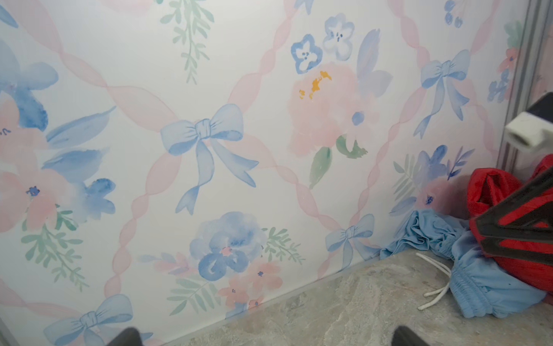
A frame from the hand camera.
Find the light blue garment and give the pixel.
x=481, y=286
